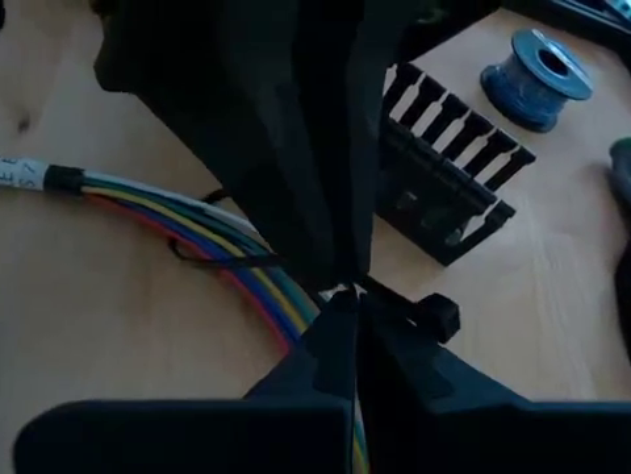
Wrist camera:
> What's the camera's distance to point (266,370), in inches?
6.3 in
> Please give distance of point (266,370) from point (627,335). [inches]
8.1 in
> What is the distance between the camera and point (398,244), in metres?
0.213 m
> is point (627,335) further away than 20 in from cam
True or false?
false
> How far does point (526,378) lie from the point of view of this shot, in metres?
0.201 m
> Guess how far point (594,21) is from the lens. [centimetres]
42.7 cm
